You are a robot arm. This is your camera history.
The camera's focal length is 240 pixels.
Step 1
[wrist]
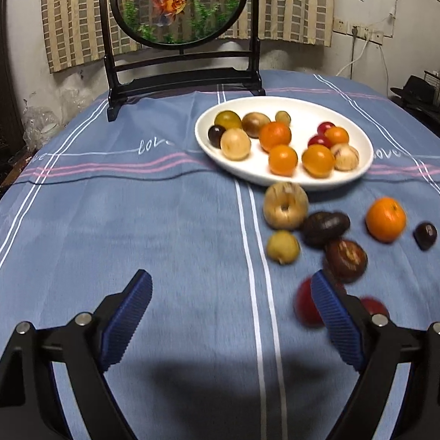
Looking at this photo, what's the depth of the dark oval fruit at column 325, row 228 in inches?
7.4 inches.
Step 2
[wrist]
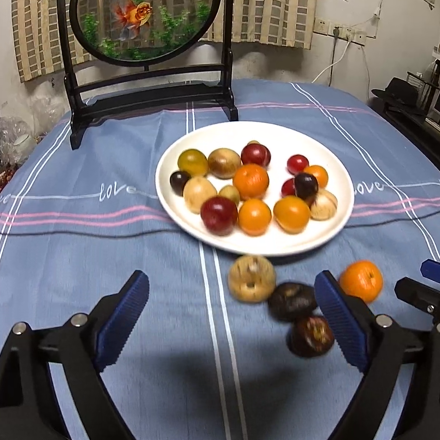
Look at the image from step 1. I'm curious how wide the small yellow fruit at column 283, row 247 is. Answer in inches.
1.2 inches.
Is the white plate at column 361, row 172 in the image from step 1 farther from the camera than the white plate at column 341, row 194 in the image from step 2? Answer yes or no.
No.
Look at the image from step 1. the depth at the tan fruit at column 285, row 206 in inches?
8.3 inches.
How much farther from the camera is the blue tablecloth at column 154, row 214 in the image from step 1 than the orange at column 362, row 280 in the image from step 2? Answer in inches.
2.1 inches.
